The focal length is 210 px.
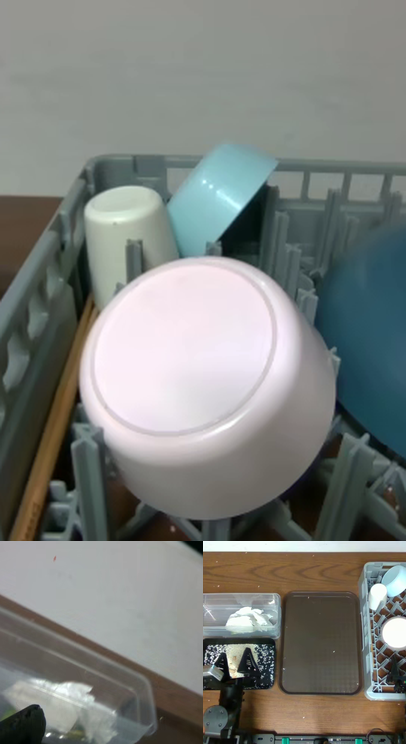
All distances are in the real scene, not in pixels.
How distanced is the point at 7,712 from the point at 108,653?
0.39 metres

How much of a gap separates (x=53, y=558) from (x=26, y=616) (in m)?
0.17

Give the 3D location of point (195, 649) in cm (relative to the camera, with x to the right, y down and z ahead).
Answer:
(30.3, 2.2, 62.3)

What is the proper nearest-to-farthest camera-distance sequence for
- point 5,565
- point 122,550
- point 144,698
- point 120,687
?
point 144,698, point 120,687, point 122,550, point 5,565

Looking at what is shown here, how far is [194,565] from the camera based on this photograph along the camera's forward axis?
1.746 ft

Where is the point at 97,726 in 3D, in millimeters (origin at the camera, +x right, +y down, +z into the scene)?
(-5, 112, 279)

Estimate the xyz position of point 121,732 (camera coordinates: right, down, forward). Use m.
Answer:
(0.026, 0.117, 0.267)

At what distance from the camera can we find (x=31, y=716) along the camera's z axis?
0.304 ft

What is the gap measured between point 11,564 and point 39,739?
603mm

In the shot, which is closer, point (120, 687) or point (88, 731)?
point (88, 731)

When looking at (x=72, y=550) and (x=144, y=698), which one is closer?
(x=144, y=698)

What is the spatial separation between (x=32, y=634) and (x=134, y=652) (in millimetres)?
369

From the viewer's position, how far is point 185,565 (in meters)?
0.54

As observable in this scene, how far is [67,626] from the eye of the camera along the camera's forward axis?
651 millimetres

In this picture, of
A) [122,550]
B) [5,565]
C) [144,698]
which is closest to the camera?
[144,698]

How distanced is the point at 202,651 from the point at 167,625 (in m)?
0.15

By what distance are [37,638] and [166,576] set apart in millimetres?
386

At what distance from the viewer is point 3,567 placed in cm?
60.9

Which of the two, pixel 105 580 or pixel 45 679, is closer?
pixel 45 679

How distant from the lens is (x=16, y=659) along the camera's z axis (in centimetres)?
38.8

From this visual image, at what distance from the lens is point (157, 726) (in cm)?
43.7

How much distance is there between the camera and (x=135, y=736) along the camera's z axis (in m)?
0.27

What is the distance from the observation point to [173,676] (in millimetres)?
672
